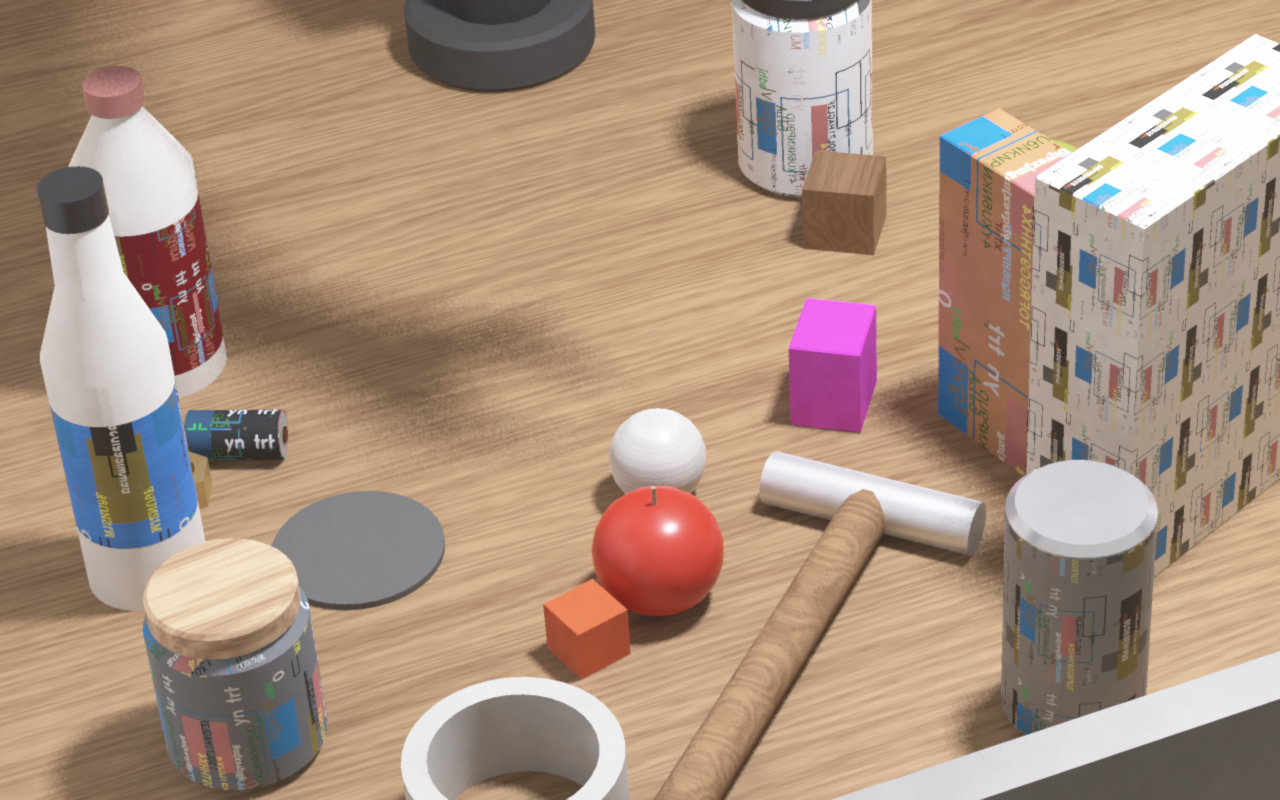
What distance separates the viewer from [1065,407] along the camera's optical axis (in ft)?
4.64

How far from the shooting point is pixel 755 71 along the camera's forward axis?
66.70 inches

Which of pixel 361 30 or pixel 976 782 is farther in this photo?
pixel 361 30

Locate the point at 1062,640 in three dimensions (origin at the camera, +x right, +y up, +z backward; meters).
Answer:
(0.186, -0.106, -1.330)

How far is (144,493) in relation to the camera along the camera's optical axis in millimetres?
1444

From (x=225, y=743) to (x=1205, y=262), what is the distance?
0.49m

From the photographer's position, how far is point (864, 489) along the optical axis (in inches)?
58.60

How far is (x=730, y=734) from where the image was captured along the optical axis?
136.0cm

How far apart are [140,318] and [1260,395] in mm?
536

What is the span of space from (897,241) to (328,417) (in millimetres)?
339

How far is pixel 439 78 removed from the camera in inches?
73.02

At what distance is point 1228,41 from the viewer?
184.9 centimetres

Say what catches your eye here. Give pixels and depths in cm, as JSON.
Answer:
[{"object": "box", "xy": [1167, 298], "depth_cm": 135.9}, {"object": "ball", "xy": [657, 452], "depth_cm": 149.5}]

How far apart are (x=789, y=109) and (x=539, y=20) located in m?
0.22

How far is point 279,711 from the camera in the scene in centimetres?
135.6

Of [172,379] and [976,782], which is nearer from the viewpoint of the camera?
[976,782]

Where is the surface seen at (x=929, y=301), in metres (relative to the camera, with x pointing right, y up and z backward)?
(0.158, 0.054, -1.653)
